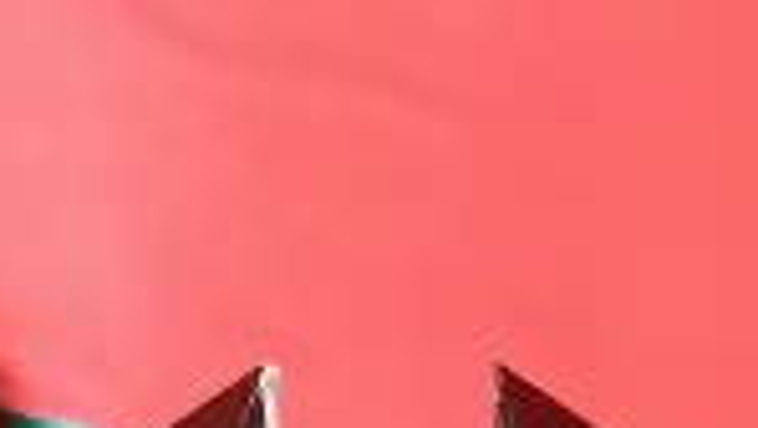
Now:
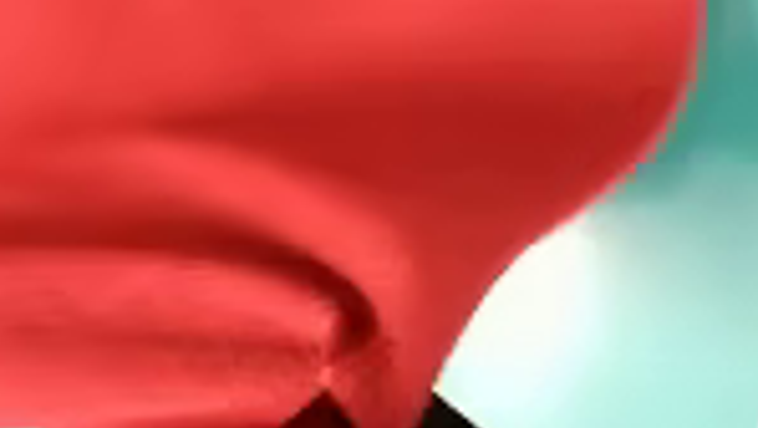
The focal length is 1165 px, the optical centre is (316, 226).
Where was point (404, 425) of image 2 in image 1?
on the gripper
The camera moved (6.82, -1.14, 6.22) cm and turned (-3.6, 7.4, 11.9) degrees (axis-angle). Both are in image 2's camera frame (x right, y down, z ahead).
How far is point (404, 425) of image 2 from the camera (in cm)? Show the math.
Match in image 1: it moves with the camera, so can't triangulate
Depth ≈ 14.3 cm
